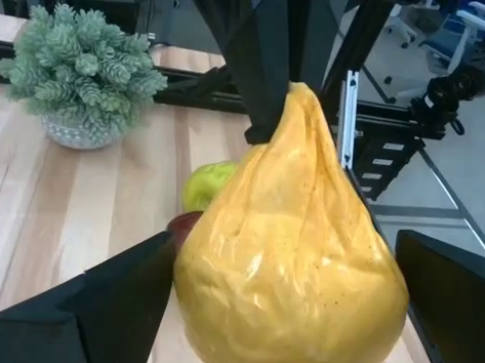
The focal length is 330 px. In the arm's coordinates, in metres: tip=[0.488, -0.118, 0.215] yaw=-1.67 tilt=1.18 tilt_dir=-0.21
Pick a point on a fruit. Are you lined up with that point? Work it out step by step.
Fruit: at (289, 260)
Spot straight below the gripper: (291, 245)
Error right in the picture ≈ -0.008 m
Error up in the picture ≈ -0.021 m
Picture right, in the arm's axes = (cos(yaw), sin(yaw)) = (cos(-1.67), sin(-1.67)) = (-0.099, -0.995)
Picture up, in the arm's axes = (-sin(yaw), cos(yaw)) = (0.995, -0.099)
Move = error right · picture right + error up · picture up = -0.008 · (-0.099, -0.995) + (-0.021) · (0.995, -0.099) = (-0.020, 0.010) m
Goal = tip + move = (0.488, -0.118) + (-0.020, 0.010) = (0.468, -0.108) m
Distance to move = √((-0.020)² + 0.010²) = 0.022 m
Lined up (within 0.02 m)? 0.022 ≥ 0.02, so no
